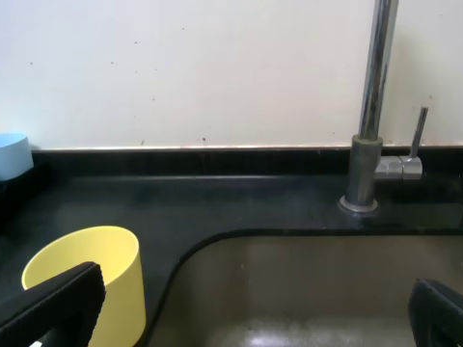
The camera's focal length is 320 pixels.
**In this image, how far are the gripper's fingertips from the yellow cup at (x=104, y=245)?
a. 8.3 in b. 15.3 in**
a. 8.3 in

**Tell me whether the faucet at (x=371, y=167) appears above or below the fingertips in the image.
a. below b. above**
b. above

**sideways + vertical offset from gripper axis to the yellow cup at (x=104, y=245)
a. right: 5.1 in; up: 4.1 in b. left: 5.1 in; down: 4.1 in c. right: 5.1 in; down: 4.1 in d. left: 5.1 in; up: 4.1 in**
b. left: 5.1 in; down: 4.1 in

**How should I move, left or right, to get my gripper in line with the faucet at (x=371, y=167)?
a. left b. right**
b. right

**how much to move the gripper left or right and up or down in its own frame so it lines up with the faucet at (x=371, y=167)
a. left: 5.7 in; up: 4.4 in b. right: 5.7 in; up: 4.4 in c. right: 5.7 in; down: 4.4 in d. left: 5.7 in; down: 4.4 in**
c. right: 5.7 in; down: 4.4 in

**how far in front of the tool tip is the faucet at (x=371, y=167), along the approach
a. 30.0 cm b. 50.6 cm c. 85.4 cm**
a. 30.0 cm

